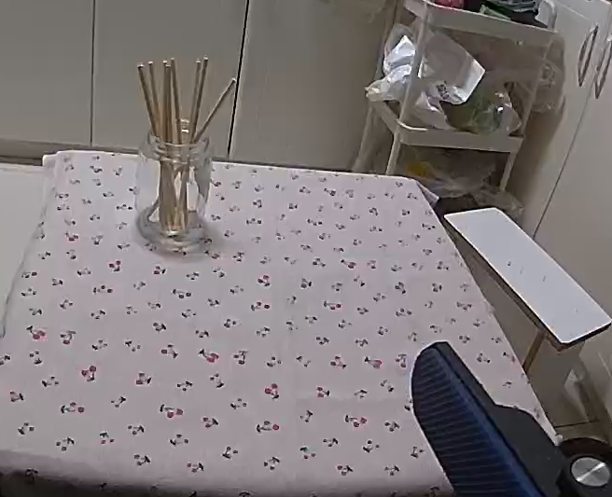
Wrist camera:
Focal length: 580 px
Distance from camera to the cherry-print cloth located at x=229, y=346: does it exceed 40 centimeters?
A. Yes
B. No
A. Yes
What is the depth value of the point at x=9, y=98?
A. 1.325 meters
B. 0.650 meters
A. 1.325 meters
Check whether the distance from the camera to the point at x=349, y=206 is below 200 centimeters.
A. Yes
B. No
A. Yes
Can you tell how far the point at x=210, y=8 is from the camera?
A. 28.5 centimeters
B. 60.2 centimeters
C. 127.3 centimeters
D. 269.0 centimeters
C. 127.3 centimeters
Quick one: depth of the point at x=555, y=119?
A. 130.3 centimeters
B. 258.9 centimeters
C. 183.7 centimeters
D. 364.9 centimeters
A. 130.3 centimeters
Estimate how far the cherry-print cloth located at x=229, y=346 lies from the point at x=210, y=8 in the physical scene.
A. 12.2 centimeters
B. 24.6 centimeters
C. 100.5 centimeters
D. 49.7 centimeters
C. 100.5 centimeters
